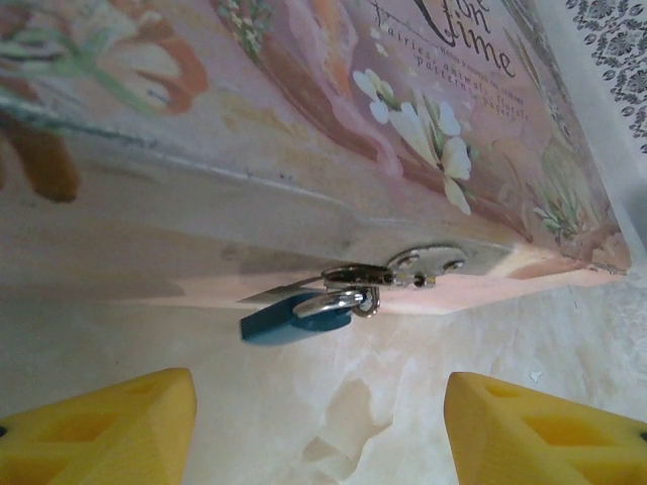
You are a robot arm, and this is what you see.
If you measured straight from the spot at pixel (634, 284) to the spot at pixel (388, 255) with a ruler, what would you get? A rough figure will do.
The 3D distance between the spot at pixel (634, 284) and the spot at pixel (388, 255) comes to 0.51 m.

If you measured straight from the spot at pixel (289, 461) to the spot at pixel (593, 113) with a ruler, what would you get? A rough figure will do.
The 3D distance between the spot at pixel (289, 461) and the spot at pixel (593, 113) comes to 0.69 m.

If you measured straight from the spot at pixel (239, 227) to the spot at pixel (510, 199) with a ruler, what would you get? A rough figure will do.
The 3D distance between the spot at pixel (239, 227) and the spot at pixel (510, 199) comes to 0.07 m.

